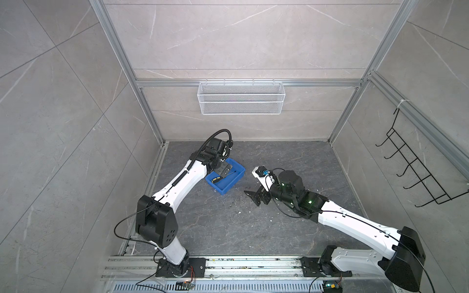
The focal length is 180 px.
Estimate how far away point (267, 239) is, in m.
0.825
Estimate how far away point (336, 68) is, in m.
0.904
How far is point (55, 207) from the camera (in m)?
0.550
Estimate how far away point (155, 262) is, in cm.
74.9
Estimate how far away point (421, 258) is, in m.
0.437
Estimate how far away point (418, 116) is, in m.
0.653
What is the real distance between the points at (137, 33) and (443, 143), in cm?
121.8
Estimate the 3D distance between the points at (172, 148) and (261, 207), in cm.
69.5
